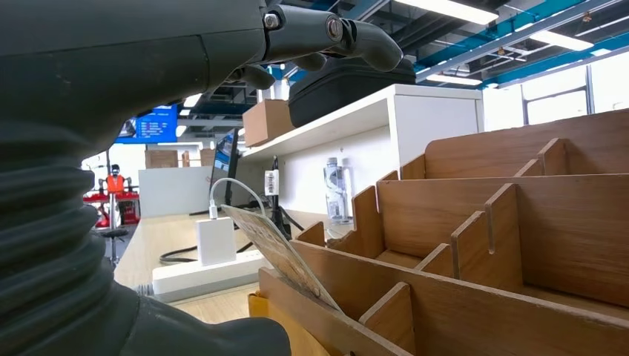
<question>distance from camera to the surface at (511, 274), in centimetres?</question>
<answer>14.4 centimetres</answer>
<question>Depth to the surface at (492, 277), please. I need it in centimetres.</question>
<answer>13.6 centimetres</answer>
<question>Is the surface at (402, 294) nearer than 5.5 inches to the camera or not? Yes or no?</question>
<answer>Yes</answer>
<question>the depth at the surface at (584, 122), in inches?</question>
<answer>6.5 inches</answer>
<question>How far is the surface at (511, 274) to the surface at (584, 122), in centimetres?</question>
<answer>9.3 centimetres</answer>
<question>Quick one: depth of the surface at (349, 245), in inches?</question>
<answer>8.6 inches</answer>
